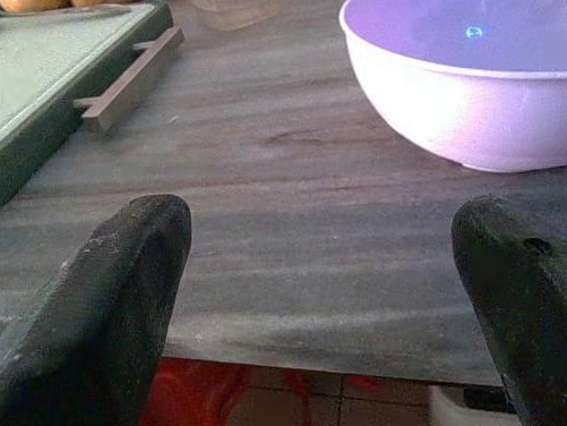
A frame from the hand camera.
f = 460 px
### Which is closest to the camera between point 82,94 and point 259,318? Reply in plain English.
The closer one is point 259,318.

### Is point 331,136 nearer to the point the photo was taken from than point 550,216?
no

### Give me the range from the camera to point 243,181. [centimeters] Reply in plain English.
21.4 cm from the camera.

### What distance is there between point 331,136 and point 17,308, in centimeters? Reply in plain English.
The distance is about 15.5 cm.

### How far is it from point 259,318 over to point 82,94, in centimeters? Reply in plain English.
The distance is about 21.1 cm.

